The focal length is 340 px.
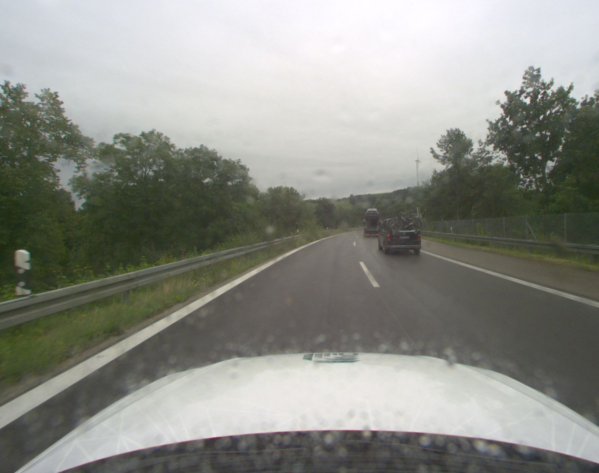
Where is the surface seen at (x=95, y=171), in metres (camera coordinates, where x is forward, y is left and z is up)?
(32.08, 18.28, 5.81)

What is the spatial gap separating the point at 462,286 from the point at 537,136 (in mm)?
20243

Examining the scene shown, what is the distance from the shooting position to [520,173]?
74.4ft

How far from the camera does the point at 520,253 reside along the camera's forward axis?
1515 cm

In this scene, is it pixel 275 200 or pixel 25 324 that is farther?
pixel 275 200

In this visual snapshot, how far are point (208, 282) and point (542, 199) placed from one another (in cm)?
2250

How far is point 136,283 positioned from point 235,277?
3825 millimetres

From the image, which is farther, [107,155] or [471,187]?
[471,187]

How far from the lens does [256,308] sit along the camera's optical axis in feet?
20.8

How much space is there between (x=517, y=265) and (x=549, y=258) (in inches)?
102

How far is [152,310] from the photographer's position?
617 centimetres

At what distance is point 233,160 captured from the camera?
1579 inches

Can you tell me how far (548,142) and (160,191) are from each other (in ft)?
106

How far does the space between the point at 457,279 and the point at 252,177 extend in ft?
112

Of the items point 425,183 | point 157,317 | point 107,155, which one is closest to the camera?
point 157,317

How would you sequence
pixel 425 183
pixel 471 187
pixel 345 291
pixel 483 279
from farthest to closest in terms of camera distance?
pixel 425 183
pixel 471 187
pixel 483 279
pixel 345 291

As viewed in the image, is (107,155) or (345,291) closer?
(345,291)

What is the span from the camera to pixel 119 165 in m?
31.1

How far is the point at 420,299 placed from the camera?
21.8ft

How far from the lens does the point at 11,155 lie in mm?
16900

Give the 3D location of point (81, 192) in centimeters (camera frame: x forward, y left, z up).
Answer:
(3049, 1846, 379)

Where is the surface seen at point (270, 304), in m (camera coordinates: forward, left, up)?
(6.65, 0.53, -1.28)

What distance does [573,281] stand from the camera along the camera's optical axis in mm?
8286
